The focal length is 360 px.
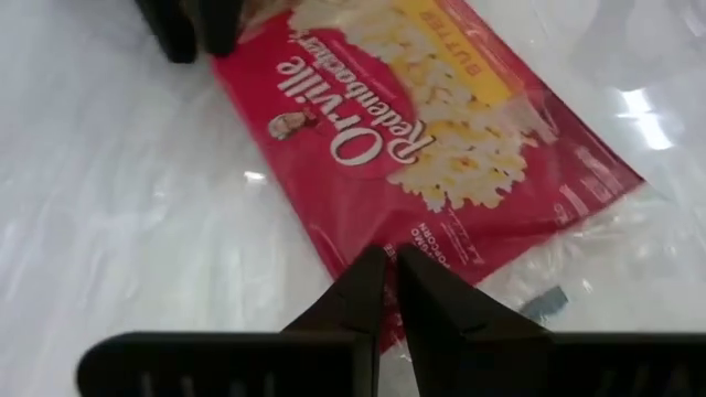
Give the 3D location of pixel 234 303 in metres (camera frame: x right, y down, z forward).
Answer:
(-0.036, 0.030, 0.106)

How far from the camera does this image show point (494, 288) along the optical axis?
0.108 meters

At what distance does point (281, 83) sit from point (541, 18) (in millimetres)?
126

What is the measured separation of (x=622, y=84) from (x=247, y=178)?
157mm

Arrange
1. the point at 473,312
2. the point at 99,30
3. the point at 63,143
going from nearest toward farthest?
the point at 473,312 → the point at 63,143 → the point at 99,30

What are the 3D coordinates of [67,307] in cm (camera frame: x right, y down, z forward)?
(-8.5, 3.1, 10.4)

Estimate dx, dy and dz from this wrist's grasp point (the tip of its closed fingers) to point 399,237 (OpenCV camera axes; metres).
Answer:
(0.003, -0.009, -0.005)

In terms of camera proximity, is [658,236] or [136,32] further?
[136,32]

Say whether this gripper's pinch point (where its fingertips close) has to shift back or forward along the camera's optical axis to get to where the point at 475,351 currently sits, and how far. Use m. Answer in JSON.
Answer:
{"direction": "back", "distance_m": 0.059}

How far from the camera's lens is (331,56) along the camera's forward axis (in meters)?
0.127

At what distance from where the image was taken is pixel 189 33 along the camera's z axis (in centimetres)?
13.6

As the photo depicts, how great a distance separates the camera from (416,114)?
11.7 centimetres

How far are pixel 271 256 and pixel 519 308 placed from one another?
77 mm

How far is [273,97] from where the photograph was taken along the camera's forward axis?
0.409ft

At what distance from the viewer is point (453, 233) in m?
0.104

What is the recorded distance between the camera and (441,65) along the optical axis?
0.124 metres

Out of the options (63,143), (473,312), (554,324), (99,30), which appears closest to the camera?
(473,312)

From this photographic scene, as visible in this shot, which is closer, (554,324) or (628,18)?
(554,324)

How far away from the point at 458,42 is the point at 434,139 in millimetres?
41

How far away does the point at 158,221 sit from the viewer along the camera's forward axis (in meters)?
0.117

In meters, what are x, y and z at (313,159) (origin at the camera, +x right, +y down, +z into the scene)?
(-0.013, -0.014, 0.115)

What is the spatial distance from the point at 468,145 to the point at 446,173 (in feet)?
0.042

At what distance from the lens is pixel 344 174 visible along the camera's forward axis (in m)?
0.112

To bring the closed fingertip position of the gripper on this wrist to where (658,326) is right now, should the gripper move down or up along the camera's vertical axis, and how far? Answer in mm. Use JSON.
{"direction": "down", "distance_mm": 19}

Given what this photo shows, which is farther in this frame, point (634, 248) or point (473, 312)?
point (634, 248)

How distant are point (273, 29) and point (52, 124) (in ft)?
0.292

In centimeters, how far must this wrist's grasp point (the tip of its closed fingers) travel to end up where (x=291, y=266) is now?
3.0
